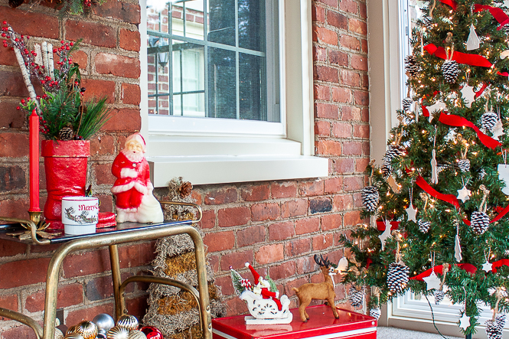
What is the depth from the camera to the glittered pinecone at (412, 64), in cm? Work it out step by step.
Edge pixels: (412, 55), (412, 76)
Actual span across the view ≈ 8.7 cm
Apparent span = 76 − 55 = 21 px
Focal length ≈ 630 px
Distance = focal length × actual span ÷ apparent span = 630 × 8.7 ÷ 21 = 261.0 cm
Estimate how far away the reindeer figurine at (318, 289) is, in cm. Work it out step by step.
Edge pixels: (327, 259), (336, 319)
Actual span across the view ≈ 20.7 cm
Apparent span = √((336 − 327)² + (319 − 259)²) = 61 px
Distance = focal length × actual span ÷ apparent span = 630 × 20.7 ÷ 61 = 213.8 cm
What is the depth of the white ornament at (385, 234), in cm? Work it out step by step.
Edge pixels: (391, 224), (381, 249)
Actual span across the view ≈ 14.0 cm
Apparent span = √((391 − 381)² + (249 − 224)²) = 27 px
Distance = focal length × actual span ÷ apparent span = 630 × 14.0 ÷ 27 = 326.7 cm
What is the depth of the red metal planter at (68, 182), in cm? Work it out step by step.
Edge pixels: (61, 140), (61, 228)
Actual span across the view ≈ 21.7 cm
Apparent span = 228 − 140 = 88 px
Distance = focal length × actual span ÷ apparent span = 630 × 21.7 ÷ 88 = 155.4 cm
